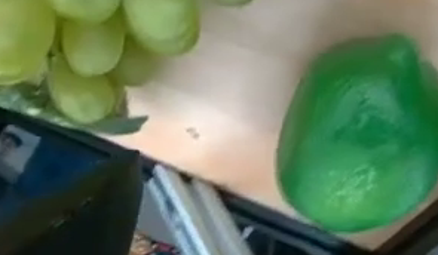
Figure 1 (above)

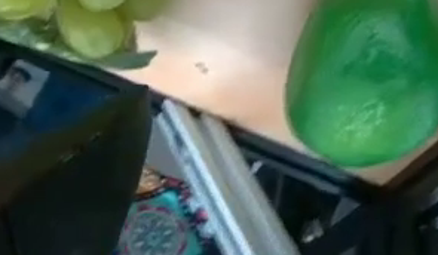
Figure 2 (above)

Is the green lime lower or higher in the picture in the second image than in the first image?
Higher.

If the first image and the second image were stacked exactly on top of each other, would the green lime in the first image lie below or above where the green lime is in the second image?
Below.

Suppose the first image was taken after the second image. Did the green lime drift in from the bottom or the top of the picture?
The top.

